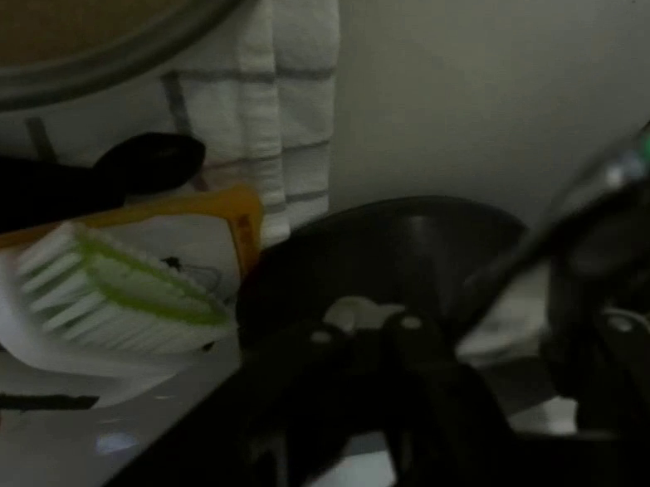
Straight-line distance, the scrub brush at x=116, y=303 to the spot at x=432, y=31: 136 millimetres.
Of the scrub brush at x=116, y=303 and the spot at x=432, y=31, the one sitting further away is the spot at x=432, y=31.
Along the depth axis, the spot at x=42, y=382 lies beyond the spot at x=46, y=367 by 34 millimetres.
The spot at x=40, y=265 has a depth from the camera of 169 millimetres.
Between the spot at x=71, y=266 and the spot at x=376, y=8, the one more in the foreground is the spot at x=71, y=266.
